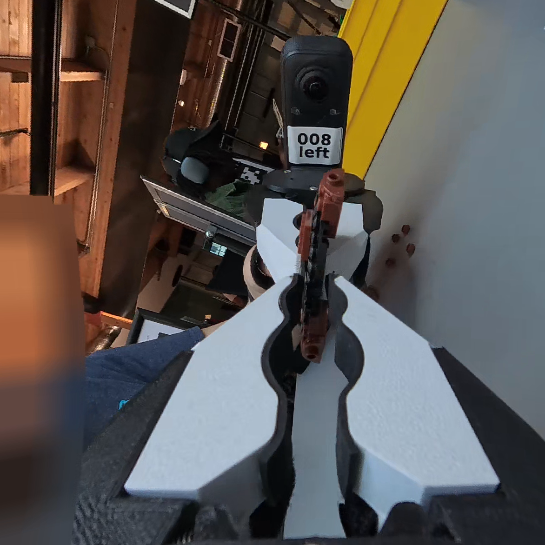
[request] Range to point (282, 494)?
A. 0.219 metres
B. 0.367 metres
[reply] B.
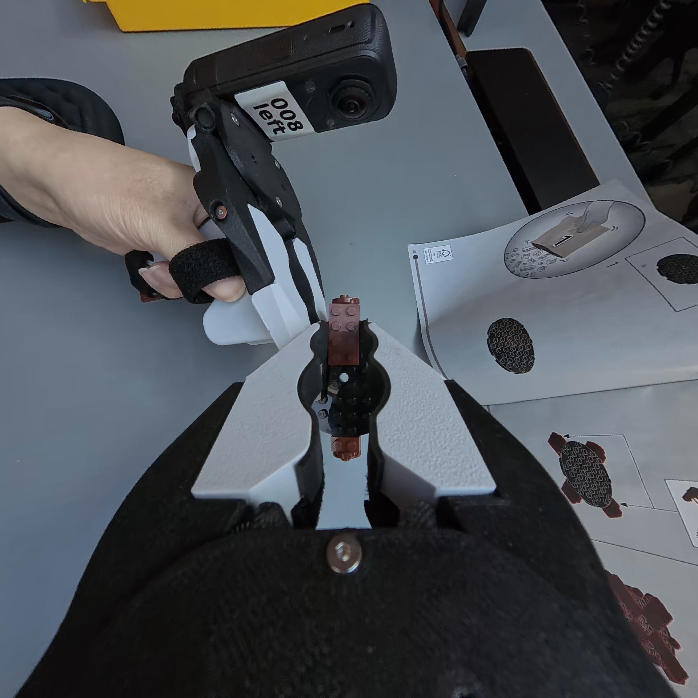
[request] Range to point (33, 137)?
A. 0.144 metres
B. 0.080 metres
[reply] A.
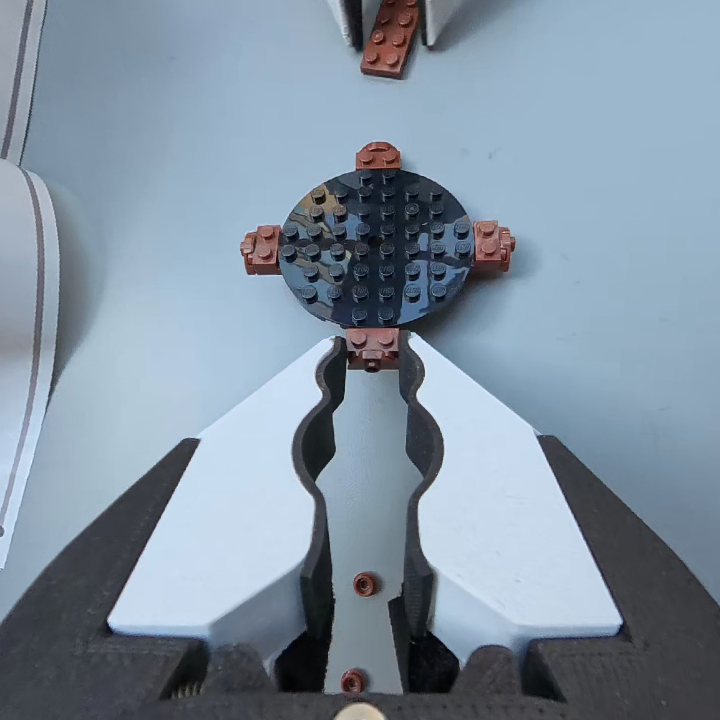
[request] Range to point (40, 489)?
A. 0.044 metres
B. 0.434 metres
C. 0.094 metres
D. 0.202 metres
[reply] D.
